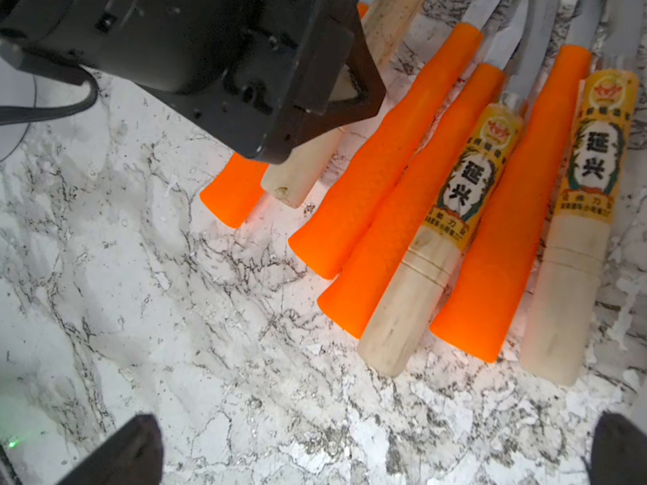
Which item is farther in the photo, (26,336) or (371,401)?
(26,336)

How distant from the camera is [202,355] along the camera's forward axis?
28.2 centimetres

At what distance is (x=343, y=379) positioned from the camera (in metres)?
0.242

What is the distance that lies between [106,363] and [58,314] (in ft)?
0.188

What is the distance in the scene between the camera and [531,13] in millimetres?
211

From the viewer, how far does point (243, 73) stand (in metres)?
0.133

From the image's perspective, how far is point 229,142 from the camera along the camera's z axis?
139 millimetres

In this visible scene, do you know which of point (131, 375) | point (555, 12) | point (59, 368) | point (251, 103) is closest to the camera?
point (251, 103)

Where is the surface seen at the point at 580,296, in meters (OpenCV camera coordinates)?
(0.106, 0.020, 0.177)

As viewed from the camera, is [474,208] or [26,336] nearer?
[474,208]

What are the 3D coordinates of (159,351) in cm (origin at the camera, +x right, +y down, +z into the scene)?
(-9.9, 6.1, 29.6)

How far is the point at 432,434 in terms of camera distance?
0.721 feet

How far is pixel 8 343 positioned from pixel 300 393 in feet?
0.791

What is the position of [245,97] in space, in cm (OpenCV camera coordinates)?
(-2.3, -4.1, 13.4)

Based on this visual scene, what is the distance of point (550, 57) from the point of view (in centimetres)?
20.7

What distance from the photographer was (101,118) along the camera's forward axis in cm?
34.2

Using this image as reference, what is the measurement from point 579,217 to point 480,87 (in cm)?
7.7

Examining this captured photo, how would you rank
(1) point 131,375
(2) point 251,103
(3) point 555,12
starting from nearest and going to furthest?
1. (2) point 251,103
2. (3) point 555,12
3. (1) point 131,375

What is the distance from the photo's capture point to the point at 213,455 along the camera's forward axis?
27.2 cm

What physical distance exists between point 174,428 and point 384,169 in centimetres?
19.0

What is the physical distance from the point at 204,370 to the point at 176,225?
3.40 inches

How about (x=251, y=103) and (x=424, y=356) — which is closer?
(x=251, y=103)
